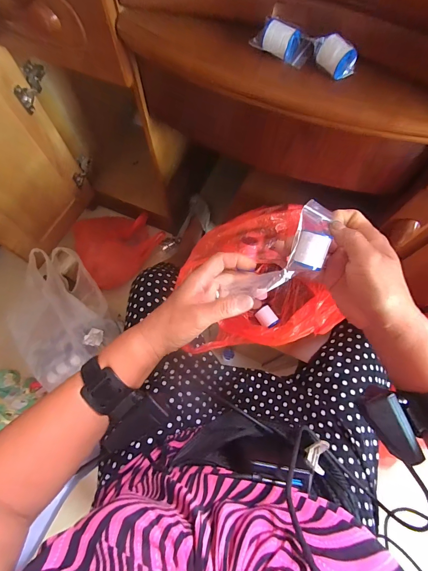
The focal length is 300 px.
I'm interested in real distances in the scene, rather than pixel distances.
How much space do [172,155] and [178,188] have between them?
290 millimetres

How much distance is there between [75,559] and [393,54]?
534 mm

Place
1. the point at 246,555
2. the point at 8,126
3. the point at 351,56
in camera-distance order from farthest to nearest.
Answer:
the point at 8,126 → the point at 351,56 → the point at 246,555

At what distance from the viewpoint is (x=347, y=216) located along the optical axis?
1.062 feet

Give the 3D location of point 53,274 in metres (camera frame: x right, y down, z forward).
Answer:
(-0.408, -0.028, 0.762)

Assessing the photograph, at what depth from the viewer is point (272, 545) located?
0.704 feet

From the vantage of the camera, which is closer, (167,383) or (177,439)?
(177,439)

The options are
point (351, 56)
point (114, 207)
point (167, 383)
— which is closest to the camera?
point (351, 56)

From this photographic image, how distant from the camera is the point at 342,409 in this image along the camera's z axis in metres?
0.459

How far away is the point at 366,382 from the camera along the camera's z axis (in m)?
0.478

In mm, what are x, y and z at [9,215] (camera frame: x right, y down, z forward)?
(-554, -190, 814)

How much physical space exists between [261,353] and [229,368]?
0.360 meters

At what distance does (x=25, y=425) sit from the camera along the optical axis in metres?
0.287

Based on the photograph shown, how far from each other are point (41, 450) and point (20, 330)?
0.637 metres

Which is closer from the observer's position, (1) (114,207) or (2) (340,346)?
(2) (340,346)

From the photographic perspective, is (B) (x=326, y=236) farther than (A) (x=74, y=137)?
No

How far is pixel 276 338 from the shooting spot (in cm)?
48.5

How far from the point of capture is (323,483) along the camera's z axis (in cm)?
34.7

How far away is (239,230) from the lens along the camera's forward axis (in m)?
0.541

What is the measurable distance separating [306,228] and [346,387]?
303 mm

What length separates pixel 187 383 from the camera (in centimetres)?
48.4

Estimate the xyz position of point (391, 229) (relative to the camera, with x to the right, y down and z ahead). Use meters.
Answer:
(0.306, -0.097, 0.518)

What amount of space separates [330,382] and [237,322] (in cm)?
17.9
